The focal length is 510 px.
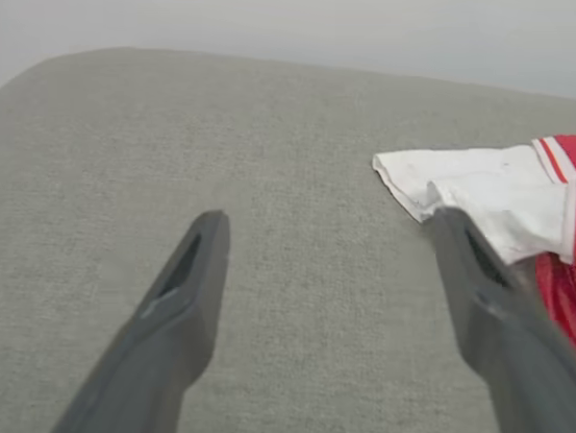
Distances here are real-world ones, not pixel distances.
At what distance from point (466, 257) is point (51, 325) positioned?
234 mm

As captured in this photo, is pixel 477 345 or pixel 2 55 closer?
pixel 477 345

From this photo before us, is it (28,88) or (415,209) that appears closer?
(415,209)

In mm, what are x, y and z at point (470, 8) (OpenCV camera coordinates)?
(203, -231, 534)

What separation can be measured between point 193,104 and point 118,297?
0.594ft

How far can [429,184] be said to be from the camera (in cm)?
30.4

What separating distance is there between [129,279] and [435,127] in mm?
233

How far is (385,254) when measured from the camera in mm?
288

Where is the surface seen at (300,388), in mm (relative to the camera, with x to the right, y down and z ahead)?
(6, 76, 241)

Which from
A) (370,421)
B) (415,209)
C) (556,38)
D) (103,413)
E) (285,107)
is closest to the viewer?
(103,413)

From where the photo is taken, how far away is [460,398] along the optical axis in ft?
0.775

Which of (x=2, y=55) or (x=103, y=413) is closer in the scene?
(x=103, y=413)

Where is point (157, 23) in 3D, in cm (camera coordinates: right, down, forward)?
(-15.3, -22.6, 59.0)

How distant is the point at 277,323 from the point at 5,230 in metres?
0.171

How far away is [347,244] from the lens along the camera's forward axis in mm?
294

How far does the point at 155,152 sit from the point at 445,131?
207 millimetres

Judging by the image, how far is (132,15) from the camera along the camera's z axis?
586 mm

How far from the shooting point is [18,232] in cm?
30.9

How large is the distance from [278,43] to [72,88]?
252mm

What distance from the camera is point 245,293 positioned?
0.896 feet

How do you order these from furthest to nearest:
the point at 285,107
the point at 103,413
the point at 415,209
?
the point at 285,107, the point at 415,209, the point at 103,413

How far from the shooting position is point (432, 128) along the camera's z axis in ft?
1.216

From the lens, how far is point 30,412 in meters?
0.237
